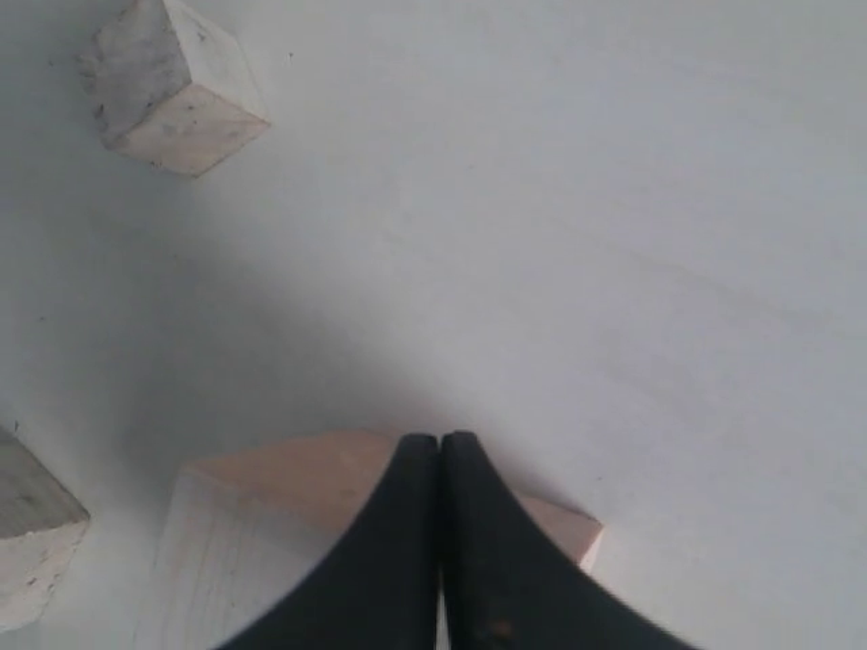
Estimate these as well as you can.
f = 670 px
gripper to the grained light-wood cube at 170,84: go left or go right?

Left, as far as I can tell.

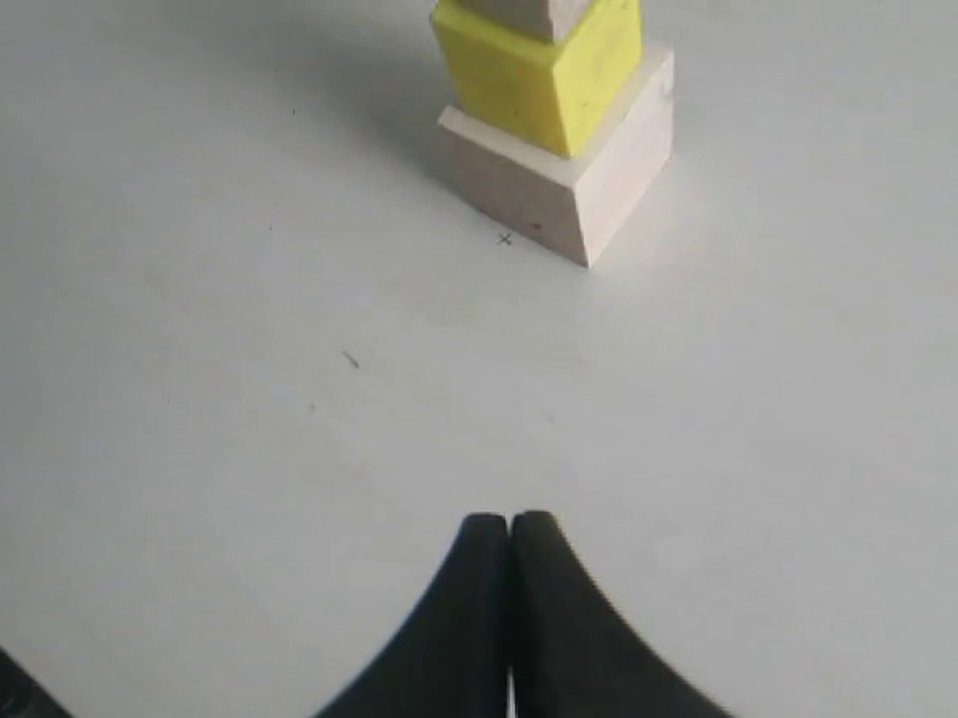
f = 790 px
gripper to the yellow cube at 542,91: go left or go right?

Right, as far as I can tell.

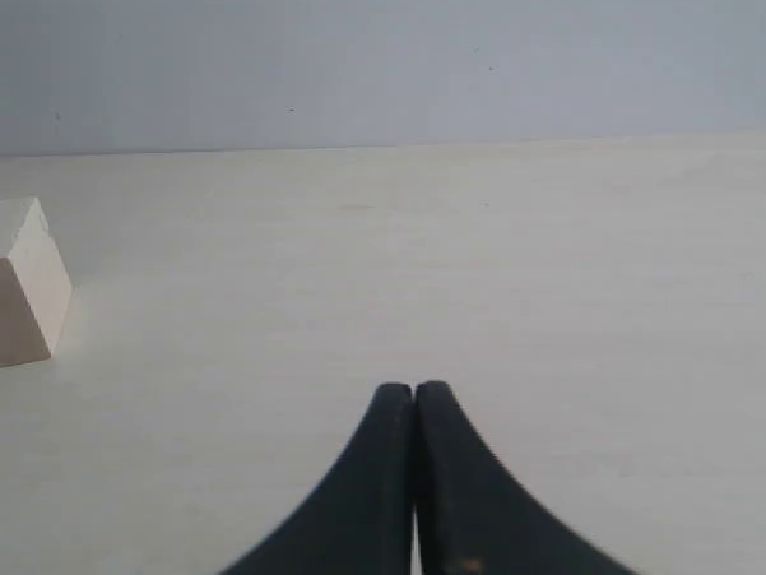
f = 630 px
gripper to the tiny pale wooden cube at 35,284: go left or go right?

Left, as far as I can tell.

